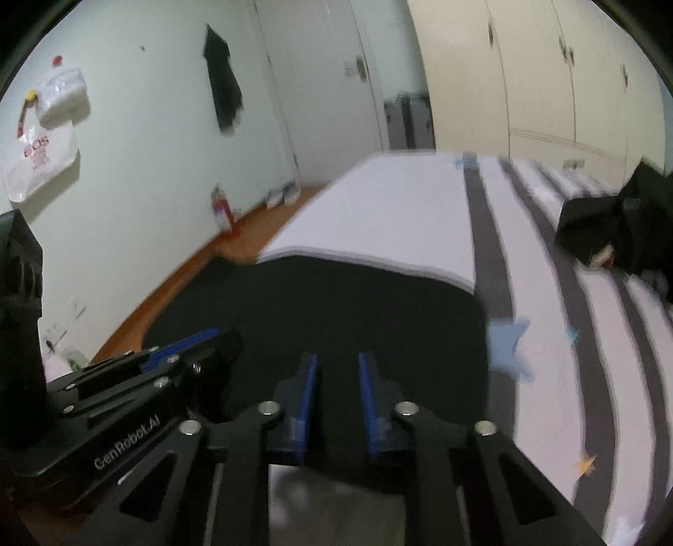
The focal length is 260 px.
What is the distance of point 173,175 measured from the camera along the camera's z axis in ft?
4.08

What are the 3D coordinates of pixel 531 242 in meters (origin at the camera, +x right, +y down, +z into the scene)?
(0.251, -0.061, 0.260)

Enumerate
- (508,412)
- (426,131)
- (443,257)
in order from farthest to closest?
(426,131) → (443,257) → (508,412)

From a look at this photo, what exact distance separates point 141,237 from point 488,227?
1.57m

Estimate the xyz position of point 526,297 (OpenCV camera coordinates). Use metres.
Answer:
(0.188, 0.008, 0.205)

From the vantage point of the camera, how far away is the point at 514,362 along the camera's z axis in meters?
0.17

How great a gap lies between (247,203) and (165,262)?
769 mm

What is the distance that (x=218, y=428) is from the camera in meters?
0.07

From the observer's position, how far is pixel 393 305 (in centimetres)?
19.1

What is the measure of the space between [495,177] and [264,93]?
6.716 feet

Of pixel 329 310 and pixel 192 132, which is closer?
pixel 329 310

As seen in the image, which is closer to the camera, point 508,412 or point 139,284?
point 508,412

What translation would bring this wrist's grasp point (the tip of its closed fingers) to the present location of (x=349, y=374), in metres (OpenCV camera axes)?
(0.007, 0.016, 0.024)

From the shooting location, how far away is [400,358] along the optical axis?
15.8 cm

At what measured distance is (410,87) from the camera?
54.04 inches

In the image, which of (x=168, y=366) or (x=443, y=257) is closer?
(x=168, y=366)

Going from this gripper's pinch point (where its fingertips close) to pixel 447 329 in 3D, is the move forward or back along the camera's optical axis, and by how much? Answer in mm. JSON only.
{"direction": "forward", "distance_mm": 38}

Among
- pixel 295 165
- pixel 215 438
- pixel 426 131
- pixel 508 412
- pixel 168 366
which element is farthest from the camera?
pixel 295 165

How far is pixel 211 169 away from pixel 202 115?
412mm

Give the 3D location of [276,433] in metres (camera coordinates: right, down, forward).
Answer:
(-0.018, 0.043, 0.068)

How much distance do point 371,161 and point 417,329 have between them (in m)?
0.61

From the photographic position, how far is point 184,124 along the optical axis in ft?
3.94

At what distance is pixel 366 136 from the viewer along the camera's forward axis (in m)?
1.78

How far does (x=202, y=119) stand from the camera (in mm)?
1292

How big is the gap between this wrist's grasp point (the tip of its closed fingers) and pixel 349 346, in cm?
4.2

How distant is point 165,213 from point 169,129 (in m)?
0.56

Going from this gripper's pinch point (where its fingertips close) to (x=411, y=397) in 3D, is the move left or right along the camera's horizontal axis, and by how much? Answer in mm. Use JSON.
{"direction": "right", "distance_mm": 42}
